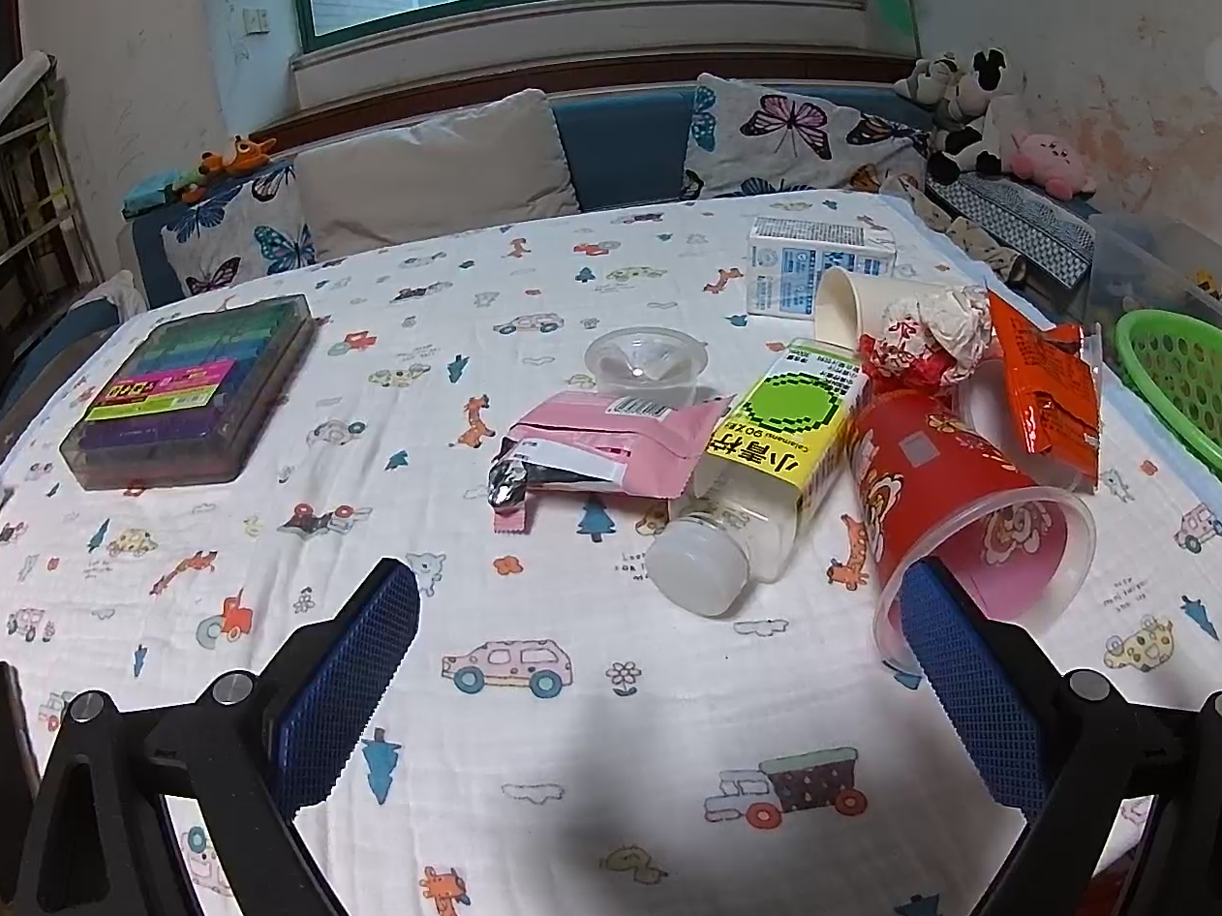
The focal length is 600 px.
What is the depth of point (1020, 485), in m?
0.173
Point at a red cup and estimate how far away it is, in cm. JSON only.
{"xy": [937, 490], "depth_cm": 19.0}
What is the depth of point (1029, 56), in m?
1.100
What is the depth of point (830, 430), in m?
0.263
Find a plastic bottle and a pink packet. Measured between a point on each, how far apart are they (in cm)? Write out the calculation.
Plastic bottle: at (771, 460), depth ≈ 25.0 cm
Pink packet: at (583, 442), depth ≈ 27.1 cm
Difference across the image ≈ 8.2 cm
Depth difference = 27.1 - 25.0 = 2.1 cm
Straight-line distance = √(difference across the image² + depth difference²) = √(8.2² + 2.1²) = 8.5 cm
